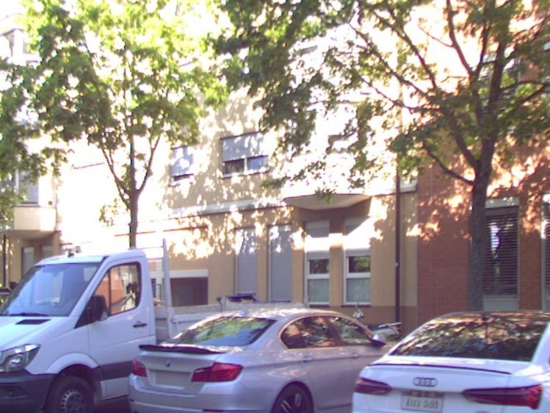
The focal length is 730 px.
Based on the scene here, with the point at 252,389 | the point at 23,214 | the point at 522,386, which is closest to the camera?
the point at 522,386

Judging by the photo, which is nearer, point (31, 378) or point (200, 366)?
point (200, 366)

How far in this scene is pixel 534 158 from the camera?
17889 millimetres

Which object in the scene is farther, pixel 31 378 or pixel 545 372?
pixel 31 378

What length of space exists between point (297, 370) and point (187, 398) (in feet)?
4.23

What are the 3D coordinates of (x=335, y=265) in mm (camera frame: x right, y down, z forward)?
(1688, 1655, 21008)

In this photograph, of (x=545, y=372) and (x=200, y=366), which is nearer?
(x=545, y=372)

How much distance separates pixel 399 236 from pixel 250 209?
5.36 meters

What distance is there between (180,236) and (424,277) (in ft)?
30.8

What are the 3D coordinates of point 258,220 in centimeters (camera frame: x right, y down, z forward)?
(-55, 43, 2291)

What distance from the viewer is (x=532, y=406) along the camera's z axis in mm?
5410

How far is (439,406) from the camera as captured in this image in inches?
225

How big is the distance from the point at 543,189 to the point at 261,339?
11.9 metres

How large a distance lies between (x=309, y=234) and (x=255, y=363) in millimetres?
14438

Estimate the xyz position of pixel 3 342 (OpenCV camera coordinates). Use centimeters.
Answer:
(-333, 160, 868)

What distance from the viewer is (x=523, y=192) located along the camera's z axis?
17.9 metres

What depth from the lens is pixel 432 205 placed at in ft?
63.6

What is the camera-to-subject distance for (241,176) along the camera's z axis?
23.7 m

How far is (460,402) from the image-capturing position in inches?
221

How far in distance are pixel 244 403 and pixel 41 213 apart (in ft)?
77.9

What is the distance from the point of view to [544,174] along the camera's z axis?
17725mm

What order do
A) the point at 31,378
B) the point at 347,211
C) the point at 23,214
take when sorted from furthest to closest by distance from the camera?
the point at 23,214 > the point at 347,211 > the point at 31,378

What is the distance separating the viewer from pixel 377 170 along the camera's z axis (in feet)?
56.8
